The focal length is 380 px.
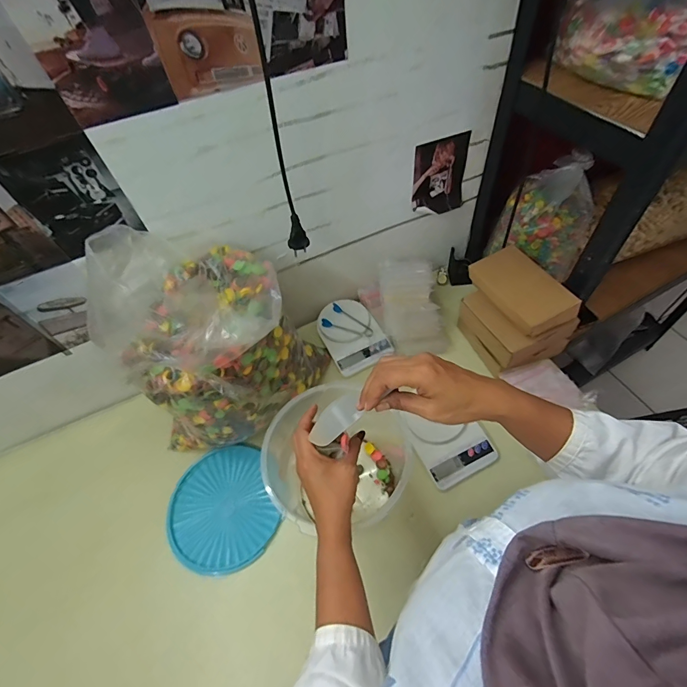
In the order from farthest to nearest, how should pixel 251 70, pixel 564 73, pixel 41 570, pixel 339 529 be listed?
pixel 41 570 → pixel 564 73 → pixel 251 70 → pixel 339 529

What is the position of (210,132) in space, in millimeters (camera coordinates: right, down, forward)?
(-182, -290, 519)

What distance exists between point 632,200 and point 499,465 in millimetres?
479

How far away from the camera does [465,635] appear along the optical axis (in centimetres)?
23.9

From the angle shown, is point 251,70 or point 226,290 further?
point 226,290

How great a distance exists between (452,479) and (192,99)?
69.8 centimetres

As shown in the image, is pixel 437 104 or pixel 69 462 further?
pixel 69 462

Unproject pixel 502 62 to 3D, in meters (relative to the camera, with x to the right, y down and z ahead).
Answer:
(0.265, -0.468, 0.612)

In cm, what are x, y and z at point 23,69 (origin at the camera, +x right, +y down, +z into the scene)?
(-33.5, -28.8, 40.1)

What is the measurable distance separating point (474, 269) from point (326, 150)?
35.6 centimetres

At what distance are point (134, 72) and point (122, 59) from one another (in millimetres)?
16

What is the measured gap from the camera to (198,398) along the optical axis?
0.553m

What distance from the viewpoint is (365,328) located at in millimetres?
829

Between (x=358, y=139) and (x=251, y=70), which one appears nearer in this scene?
(x=251, y=70)

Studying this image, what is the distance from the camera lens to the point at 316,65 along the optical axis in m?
0.502

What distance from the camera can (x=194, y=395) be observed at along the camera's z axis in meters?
0.547

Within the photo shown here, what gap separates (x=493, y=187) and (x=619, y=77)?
0.880 ft

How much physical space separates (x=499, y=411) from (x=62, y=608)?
2.685 feet

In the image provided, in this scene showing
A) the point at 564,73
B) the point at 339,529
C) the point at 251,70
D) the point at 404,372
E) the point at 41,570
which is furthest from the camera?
the point at 41,570

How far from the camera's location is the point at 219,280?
578mm

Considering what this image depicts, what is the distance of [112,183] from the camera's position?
519 mm

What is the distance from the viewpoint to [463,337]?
0.829 metres

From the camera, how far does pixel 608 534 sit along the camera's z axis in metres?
0.229
